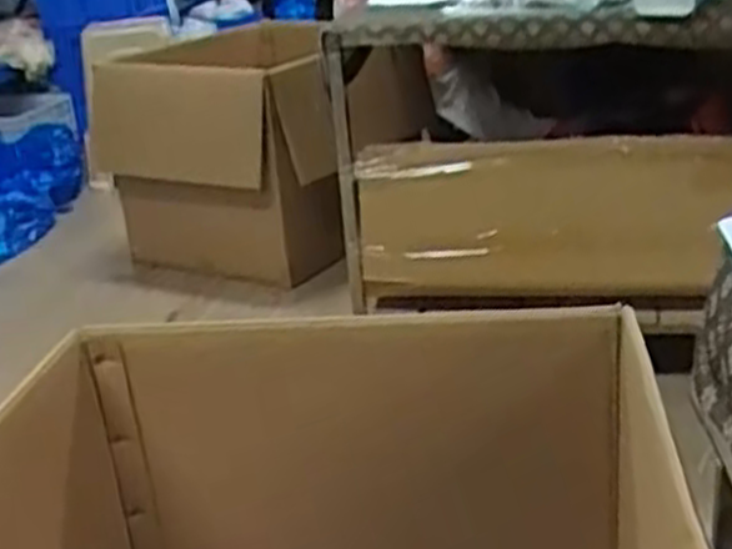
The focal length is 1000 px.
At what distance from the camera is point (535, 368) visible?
105.9 centimetres

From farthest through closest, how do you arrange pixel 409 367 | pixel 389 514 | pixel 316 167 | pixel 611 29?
1. pixel 316 167
2. pixel 611 29
3. pixel 389 514
4. pixel 409 367

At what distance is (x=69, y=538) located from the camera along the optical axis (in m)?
1.176

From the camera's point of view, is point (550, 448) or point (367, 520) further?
point (367, 520)

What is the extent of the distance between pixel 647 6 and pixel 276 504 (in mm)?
975

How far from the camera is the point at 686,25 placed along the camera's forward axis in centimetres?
160.1

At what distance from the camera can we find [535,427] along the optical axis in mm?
1111

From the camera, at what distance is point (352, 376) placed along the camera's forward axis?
1.117m

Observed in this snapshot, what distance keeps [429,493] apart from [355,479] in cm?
9.2

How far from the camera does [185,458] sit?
117.9 centimetres

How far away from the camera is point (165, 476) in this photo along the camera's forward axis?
3.890ft

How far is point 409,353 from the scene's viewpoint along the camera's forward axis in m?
1.076

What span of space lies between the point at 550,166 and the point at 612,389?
32.52 inches

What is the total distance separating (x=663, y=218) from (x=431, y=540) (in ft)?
2.730

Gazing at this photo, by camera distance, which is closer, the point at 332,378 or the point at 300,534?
the point at 332,378

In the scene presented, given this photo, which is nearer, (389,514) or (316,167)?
(389,514)

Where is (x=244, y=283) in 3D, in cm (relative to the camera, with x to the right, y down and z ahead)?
(-31.2, 2.4, 257.2)

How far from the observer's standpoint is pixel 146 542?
1.205 meters

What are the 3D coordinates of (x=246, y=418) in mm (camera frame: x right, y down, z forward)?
(-139, 169, 1168)

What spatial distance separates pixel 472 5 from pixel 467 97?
0.900m

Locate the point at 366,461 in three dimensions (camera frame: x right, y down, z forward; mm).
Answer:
(1, 224, 1193)

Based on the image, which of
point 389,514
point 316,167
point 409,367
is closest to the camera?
point 409,367

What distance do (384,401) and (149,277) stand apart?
1681mm
